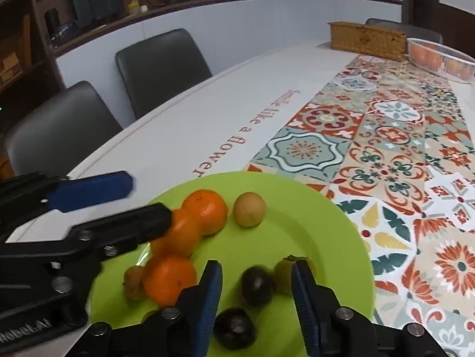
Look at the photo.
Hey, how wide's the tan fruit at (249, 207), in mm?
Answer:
28mm
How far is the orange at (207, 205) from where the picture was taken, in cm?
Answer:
19.7cm
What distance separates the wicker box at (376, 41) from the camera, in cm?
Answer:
59.4cm
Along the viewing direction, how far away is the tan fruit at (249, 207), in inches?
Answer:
7.9in
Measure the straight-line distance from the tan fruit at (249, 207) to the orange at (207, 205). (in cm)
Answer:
3.4cm
